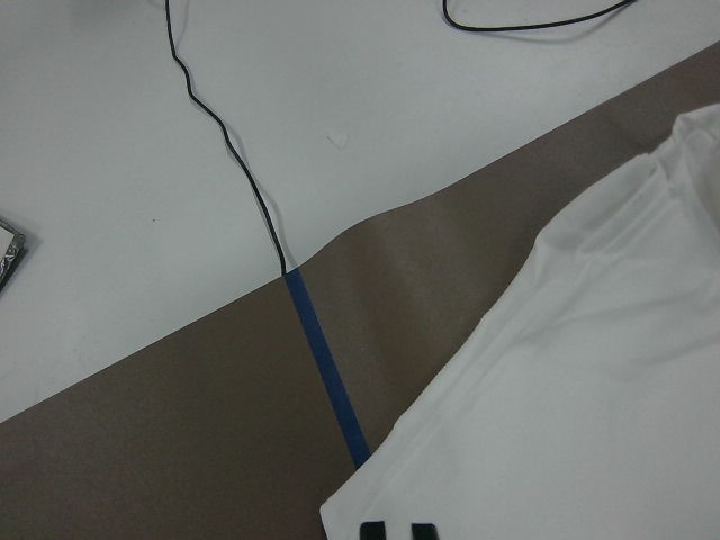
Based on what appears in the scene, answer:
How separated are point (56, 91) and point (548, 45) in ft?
1.774

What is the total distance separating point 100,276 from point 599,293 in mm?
426

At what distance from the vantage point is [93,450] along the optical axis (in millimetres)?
307

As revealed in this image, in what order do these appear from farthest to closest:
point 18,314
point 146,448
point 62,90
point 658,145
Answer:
point 62,90
point 18,314
point 146,448
point 658,145

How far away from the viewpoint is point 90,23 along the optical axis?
2.101ft

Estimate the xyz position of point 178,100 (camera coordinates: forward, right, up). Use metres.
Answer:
(0.545, -0.190, 0.180)

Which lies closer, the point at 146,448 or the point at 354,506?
the point at 354,506

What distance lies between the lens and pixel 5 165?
1.923ft

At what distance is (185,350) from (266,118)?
0.271m

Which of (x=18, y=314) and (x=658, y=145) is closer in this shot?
(x=658, y=145)

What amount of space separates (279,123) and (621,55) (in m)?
0.297

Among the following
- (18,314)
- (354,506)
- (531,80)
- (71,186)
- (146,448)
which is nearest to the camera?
(354,506)

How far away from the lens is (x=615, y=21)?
43.1 centimetres

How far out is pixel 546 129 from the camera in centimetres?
41.2

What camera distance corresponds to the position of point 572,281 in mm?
264

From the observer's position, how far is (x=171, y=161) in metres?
0.515

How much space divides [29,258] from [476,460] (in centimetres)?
48.4

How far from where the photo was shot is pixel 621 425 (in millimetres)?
235

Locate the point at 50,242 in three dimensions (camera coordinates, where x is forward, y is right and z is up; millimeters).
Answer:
(522, -310, 31)

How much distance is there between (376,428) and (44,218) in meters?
0.450

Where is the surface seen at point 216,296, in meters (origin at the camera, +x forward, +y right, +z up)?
(0.441, -0.121, -0.020)

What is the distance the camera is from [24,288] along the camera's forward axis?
50.9cm

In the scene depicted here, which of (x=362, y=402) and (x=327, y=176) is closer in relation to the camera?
(x=362, y=402)
